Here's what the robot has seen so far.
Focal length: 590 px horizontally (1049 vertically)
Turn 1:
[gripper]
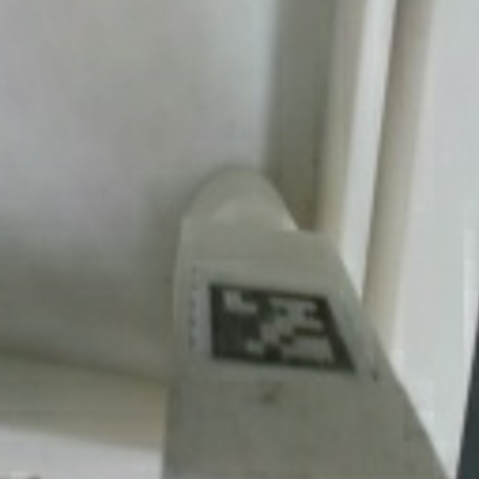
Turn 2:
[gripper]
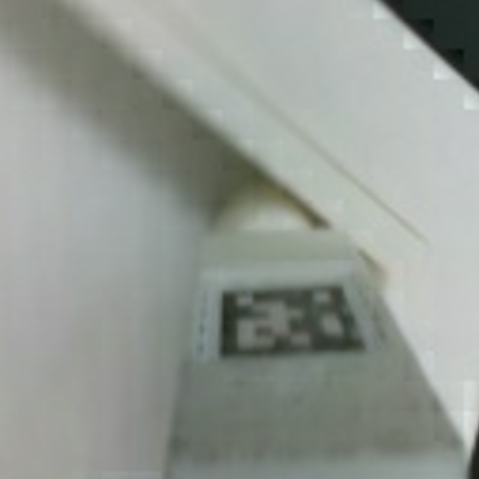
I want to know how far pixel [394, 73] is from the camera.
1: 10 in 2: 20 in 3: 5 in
3
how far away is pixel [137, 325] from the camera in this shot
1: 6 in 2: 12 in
1
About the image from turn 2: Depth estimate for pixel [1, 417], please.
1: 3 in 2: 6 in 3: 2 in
2
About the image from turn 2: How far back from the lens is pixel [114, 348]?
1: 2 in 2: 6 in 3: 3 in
2
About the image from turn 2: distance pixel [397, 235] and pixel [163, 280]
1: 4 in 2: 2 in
2
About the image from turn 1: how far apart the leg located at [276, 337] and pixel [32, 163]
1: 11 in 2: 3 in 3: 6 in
2
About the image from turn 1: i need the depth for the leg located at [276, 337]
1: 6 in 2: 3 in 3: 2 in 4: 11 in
2
